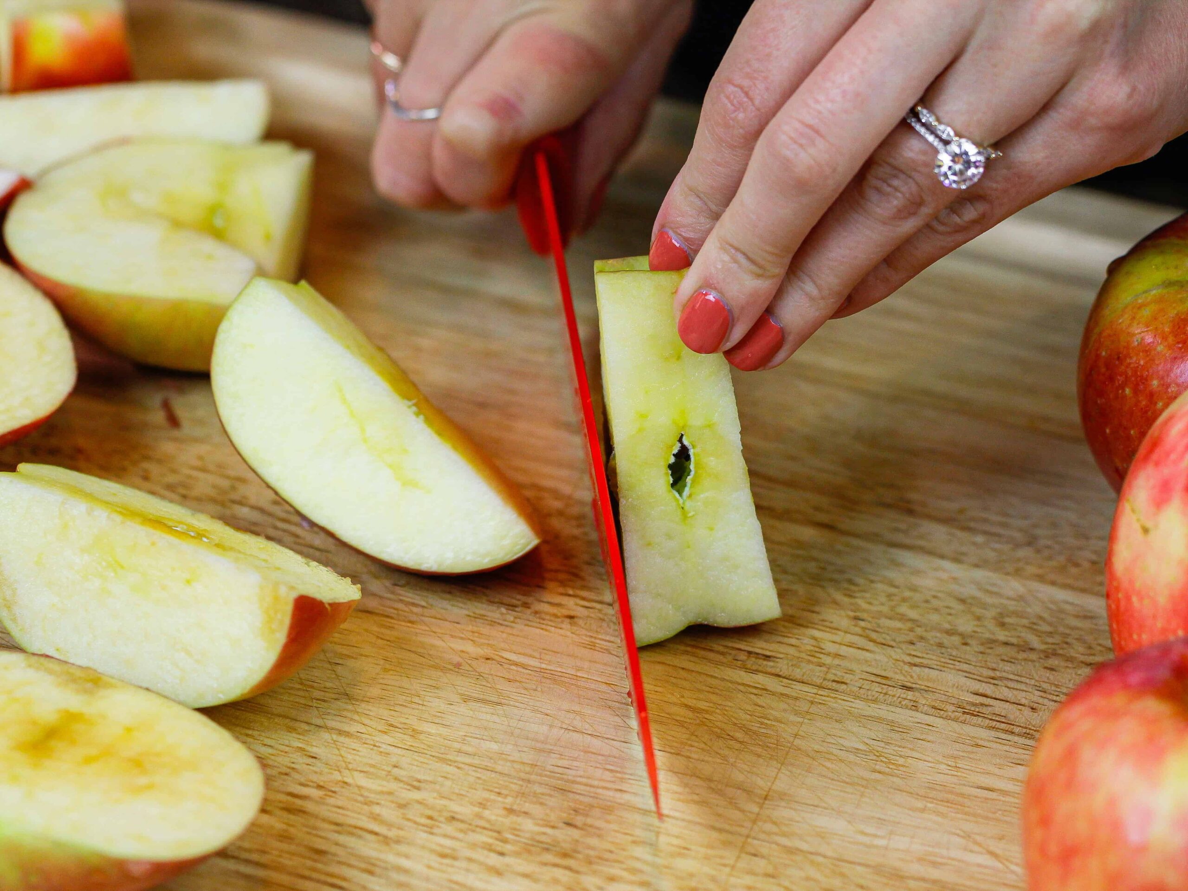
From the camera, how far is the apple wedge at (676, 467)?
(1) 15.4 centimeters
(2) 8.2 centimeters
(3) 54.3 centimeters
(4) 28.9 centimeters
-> 4
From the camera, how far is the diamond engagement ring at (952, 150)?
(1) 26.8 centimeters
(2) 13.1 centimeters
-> 1
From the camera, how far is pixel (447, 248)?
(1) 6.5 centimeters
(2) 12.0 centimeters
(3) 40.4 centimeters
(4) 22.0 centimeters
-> 3
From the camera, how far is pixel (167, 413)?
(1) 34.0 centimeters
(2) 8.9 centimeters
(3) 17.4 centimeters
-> 1
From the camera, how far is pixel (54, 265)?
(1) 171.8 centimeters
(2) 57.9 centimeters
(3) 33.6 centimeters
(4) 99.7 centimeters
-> 3
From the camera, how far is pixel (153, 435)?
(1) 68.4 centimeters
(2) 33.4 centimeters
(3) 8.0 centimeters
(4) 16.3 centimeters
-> 2
